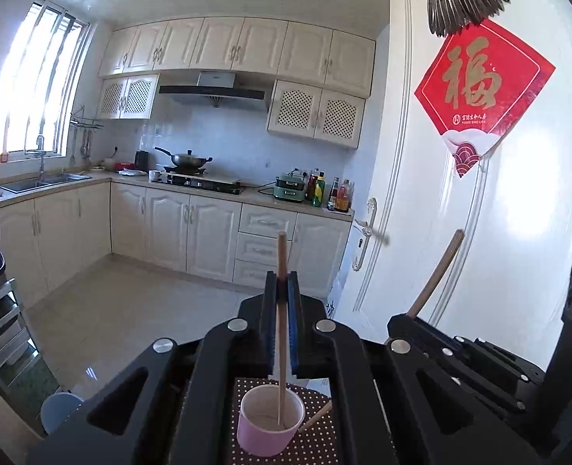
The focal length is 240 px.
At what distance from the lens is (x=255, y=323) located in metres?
0.086

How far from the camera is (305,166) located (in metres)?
2.124

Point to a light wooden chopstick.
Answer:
(280,329)

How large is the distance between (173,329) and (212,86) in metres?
1.752

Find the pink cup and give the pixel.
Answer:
(270,426)

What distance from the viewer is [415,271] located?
0.510m

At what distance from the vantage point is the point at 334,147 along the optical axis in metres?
2.053

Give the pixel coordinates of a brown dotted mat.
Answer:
[311,454]

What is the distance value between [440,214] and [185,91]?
6.184ft

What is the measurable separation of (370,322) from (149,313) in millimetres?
1382

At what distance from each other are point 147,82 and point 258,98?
3.656ft

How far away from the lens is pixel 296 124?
1794 mm

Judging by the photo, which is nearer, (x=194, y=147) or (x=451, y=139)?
(x=451, y=139)

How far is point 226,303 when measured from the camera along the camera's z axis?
67.21 inches

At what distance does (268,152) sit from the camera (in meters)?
2.079

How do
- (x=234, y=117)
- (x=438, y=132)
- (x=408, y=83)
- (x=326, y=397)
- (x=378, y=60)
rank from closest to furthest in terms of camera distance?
(x=326, y=397) → (x=438, y=132) → (x=408, y=83) → (x=378, y=60) → (x=234, y=117)

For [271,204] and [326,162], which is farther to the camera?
[326,162]

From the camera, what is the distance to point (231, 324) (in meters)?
0.081

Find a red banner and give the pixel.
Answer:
(483, 91)

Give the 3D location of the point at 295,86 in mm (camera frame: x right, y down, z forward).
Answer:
(85, -1169, 1690)

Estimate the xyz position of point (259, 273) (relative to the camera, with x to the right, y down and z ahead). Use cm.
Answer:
(-20.9, 32.6, 188.3)
